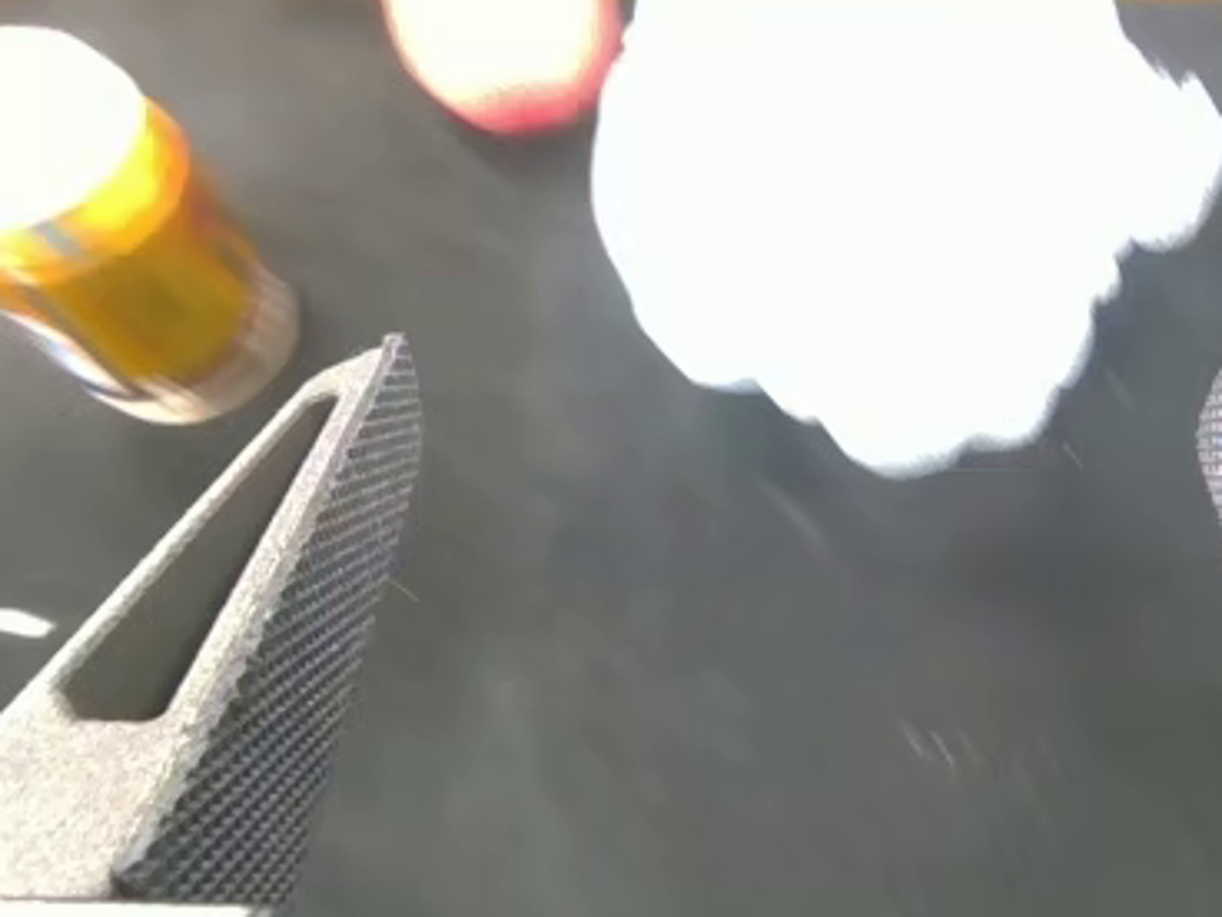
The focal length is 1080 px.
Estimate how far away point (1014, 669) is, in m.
0.272
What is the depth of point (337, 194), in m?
0.369
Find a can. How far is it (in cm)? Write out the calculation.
Position in the image: (97, 244)
Endpoints: (3, 312), (181, 133)
Apparent size = sqrt((181 - 3)^2 + (312 - 133)^2) = 252 px
Actual size: about 6.6 cm
Distance from the camera = focal length * actual size / apparent size = 1080 * 6.6 / 252 = 28.3 cm
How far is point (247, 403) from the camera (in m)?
0.334
